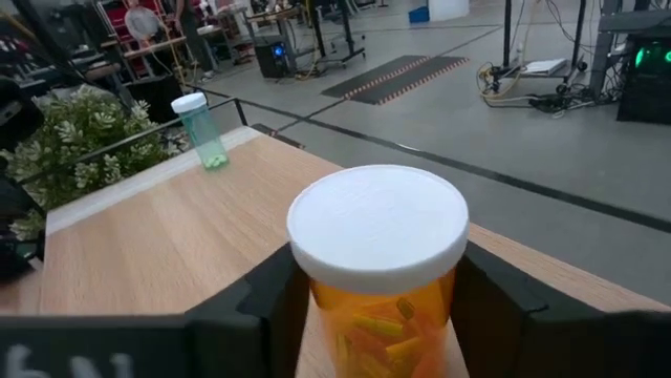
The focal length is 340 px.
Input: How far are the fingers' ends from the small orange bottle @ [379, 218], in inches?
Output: Looks like 1.2 in.
